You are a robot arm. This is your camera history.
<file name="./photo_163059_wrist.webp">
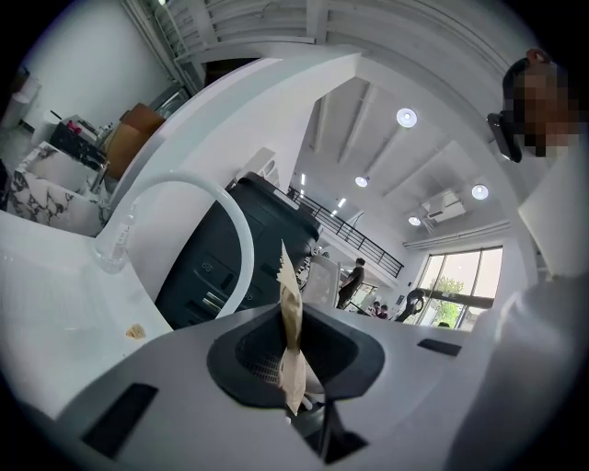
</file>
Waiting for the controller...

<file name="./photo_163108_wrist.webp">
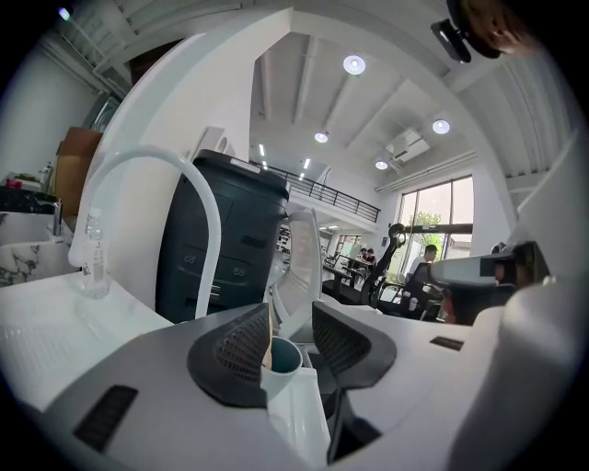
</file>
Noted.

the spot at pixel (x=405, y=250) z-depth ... 4.1 metres
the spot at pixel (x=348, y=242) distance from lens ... 5.8 metres
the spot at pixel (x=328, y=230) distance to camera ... 6.3 metres
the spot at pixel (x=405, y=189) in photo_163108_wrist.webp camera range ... 4.7 metres
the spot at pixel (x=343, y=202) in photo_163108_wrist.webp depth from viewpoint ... 5.7 metres
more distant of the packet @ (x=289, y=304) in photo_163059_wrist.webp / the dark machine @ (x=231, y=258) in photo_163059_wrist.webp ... The dark machine
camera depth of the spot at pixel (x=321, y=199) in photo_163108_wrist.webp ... 5.8 metres
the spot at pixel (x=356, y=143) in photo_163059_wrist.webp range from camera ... 4.3 metres
